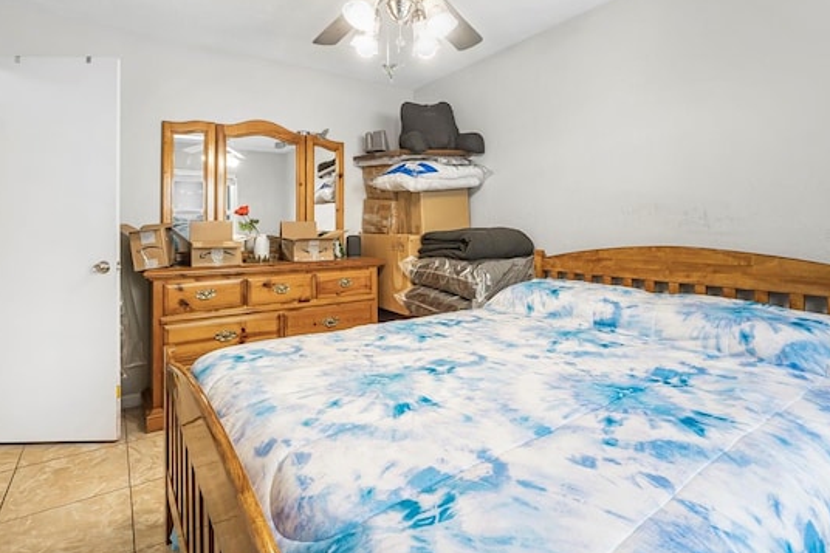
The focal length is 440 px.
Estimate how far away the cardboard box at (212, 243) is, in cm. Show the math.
Opposite edges: (189, 243), (241, 243)
Physical size ~ 32.3 cm
Size in the image = 241 - 189 = 52 px
Depth = focal length * physical size / size in the image = 440 * 32.3 / 52 = 273.3 cm
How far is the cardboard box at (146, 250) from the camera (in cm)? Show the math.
Opposite edges: (122, 234), (169, 234)
Physical size ~ 27.5 cm
Size in the image = 169 - 122 = 47 px
Depth = focal length * physical size / size in the image = 440 * 27.5 / 47 = 257.4 cm
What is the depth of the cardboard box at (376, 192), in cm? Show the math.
Opposite edges: (379, 164), (379, 199)
Physical size ~ 28.5 cm
Size in the image = 199 - 164 = 35 px
Depth = focal length * physical size / size in the image = 440 * 28.5 / 35 = 358.3 cm
